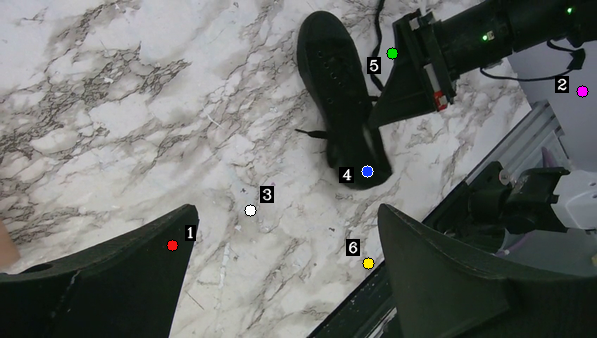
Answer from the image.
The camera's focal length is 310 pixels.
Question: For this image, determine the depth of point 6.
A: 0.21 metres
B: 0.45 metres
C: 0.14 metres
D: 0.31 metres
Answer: B

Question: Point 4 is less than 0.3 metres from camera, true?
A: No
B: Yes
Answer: A

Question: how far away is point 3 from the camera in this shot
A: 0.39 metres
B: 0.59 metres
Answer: A

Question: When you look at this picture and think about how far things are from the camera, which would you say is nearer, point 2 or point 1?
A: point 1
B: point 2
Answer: A

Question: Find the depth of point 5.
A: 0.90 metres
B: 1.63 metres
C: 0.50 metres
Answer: C

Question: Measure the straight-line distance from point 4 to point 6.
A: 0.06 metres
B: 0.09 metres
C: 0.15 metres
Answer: C

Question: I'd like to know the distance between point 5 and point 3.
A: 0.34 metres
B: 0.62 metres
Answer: A

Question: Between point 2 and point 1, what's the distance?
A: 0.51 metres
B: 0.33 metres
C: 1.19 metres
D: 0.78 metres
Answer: D

